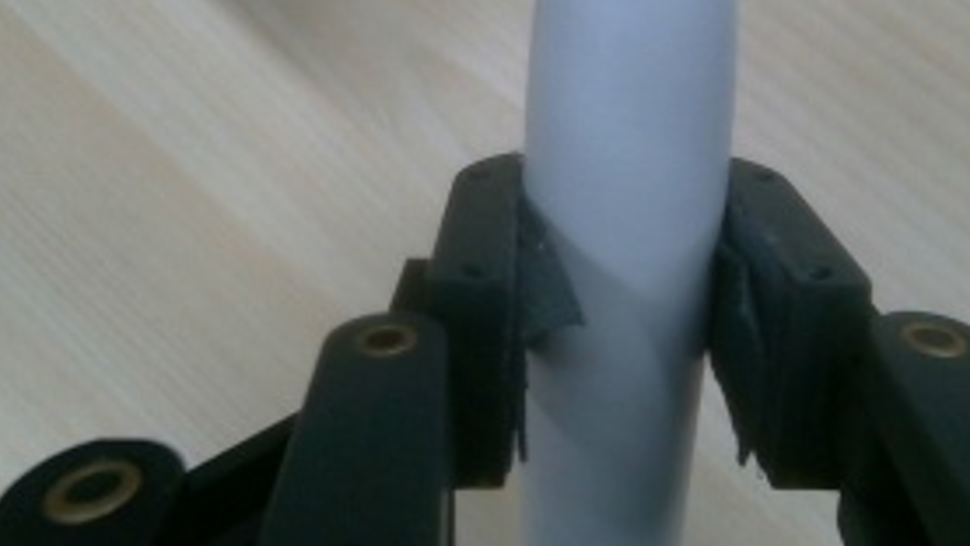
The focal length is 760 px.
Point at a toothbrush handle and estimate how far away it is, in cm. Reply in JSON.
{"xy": [632, 113], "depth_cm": 8.2}
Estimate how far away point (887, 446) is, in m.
0.064
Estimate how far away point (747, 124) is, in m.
0.212
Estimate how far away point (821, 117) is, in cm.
21.2
